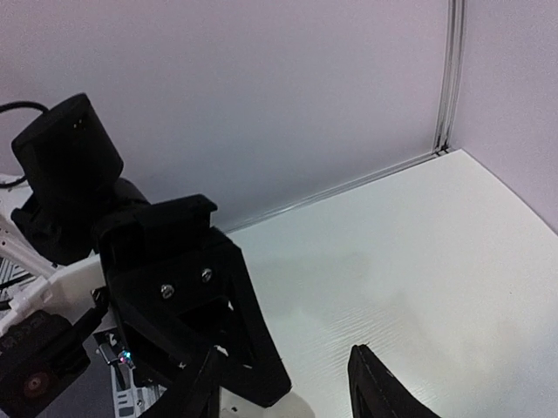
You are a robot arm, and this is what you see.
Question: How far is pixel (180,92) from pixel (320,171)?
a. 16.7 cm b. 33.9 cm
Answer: b

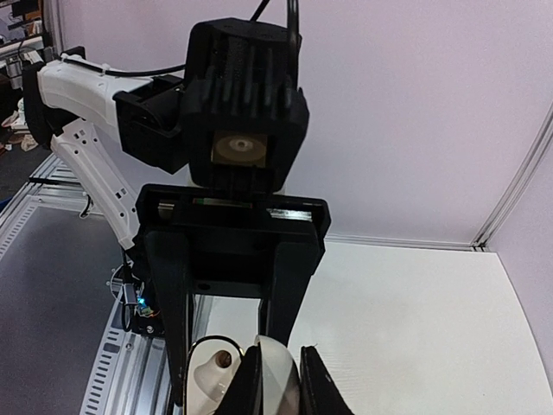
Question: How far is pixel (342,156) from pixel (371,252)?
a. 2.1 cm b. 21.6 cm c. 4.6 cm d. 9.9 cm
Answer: b

